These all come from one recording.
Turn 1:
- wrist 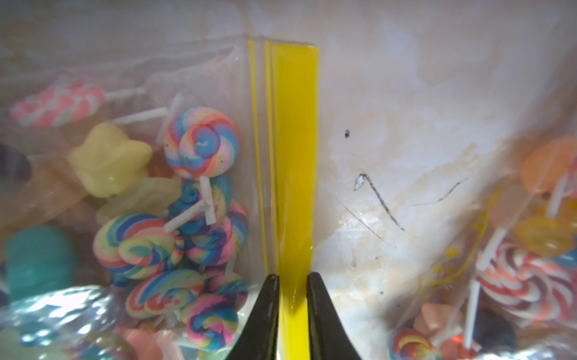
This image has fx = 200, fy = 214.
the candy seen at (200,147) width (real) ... 27mm
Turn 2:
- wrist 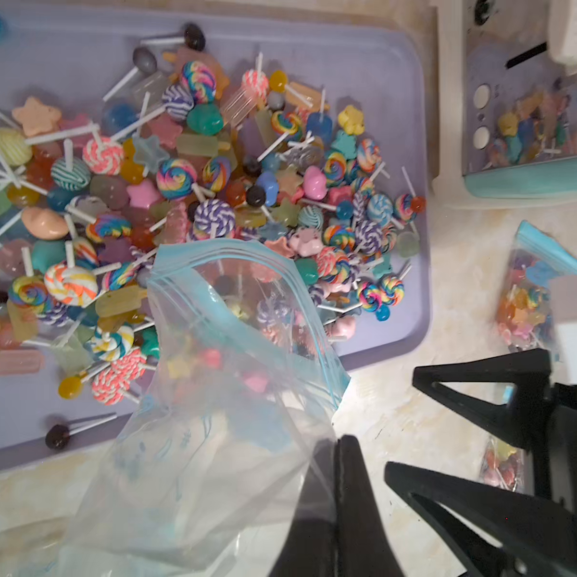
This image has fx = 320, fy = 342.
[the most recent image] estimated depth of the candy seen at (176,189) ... 214mm
